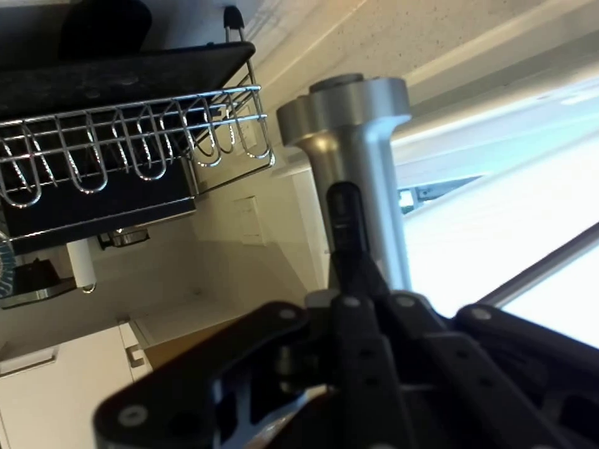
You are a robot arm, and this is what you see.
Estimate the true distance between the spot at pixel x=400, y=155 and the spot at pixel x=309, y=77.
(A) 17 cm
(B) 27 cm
(A) 17 cm
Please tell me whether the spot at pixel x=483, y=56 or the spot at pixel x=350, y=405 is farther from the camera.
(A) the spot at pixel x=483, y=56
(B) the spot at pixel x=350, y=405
(A) the spot at pixel x=483, y=56
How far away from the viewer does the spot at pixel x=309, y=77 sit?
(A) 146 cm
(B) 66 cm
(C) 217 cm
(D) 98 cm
(B) 66 cm
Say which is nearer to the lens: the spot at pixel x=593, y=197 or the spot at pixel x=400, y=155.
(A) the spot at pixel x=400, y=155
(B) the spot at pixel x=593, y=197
(B) the spot at pixel x=593, y=197
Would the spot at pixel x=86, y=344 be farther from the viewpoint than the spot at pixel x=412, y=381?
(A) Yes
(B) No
(A) Yes
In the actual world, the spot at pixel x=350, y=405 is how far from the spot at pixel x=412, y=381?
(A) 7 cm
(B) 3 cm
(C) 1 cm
(B) 3 cm
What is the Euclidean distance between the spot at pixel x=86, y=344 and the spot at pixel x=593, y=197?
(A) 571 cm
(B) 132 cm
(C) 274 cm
(B) 132 cm
